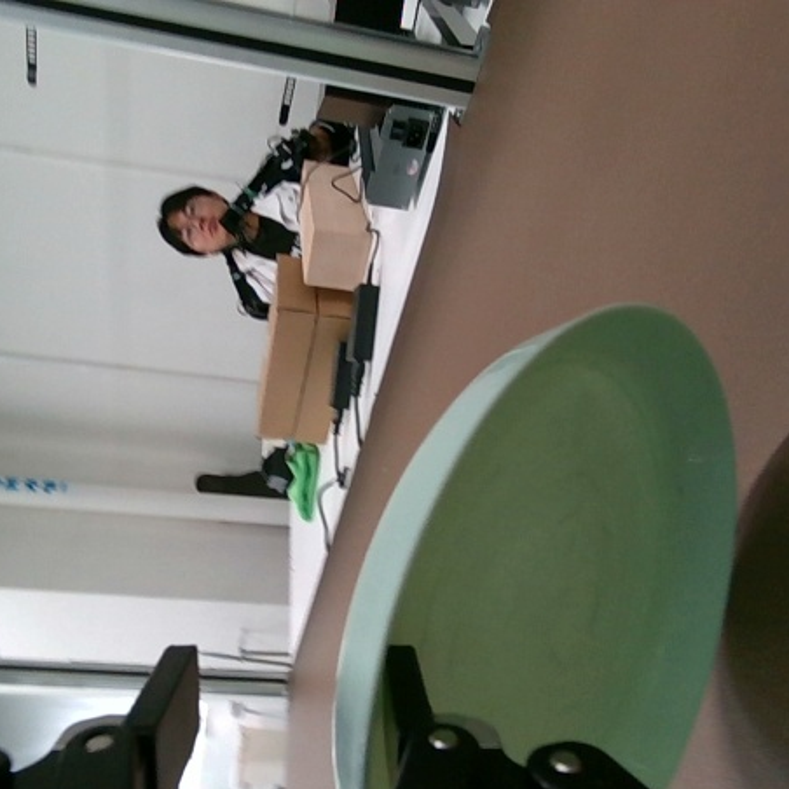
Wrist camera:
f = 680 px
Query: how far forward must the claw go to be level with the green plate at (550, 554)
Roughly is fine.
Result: ~0.04 metres
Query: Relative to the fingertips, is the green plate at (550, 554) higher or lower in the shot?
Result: Higher
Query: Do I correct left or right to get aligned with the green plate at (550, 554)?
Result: Right
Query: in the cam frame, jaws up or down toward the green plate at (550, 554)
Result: Up
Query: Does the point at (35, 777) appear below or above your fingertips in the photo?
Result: Below
